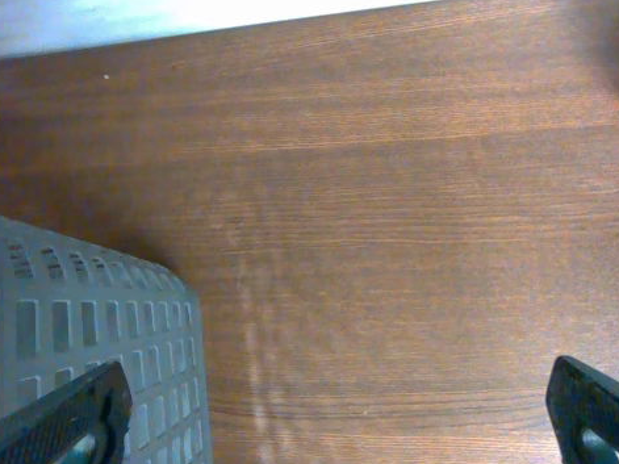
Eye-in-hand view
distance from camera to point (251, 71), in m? 0.478 m
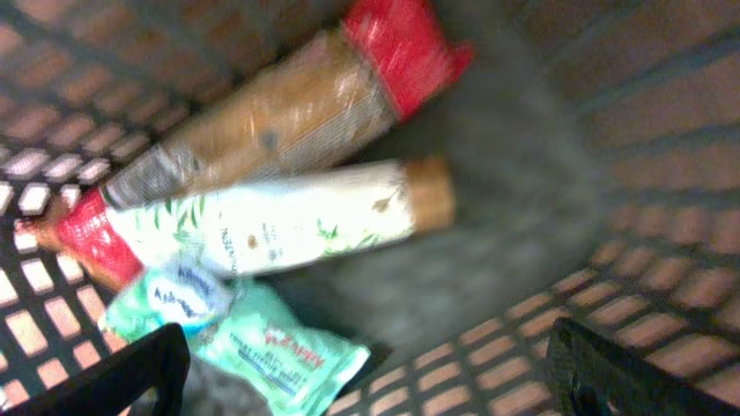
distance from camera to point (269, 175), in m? 0.249 m
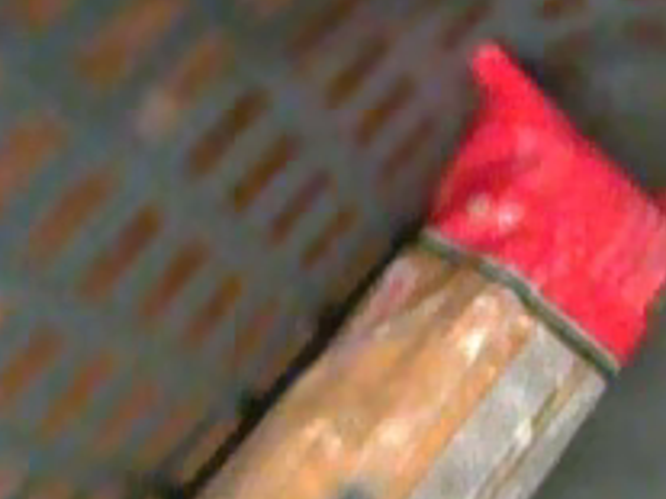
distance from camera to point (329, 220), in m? 0.296 m
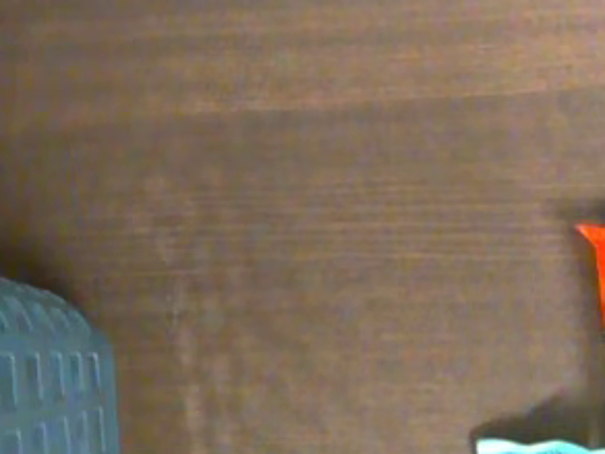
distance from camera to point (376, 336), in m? 0.414 m
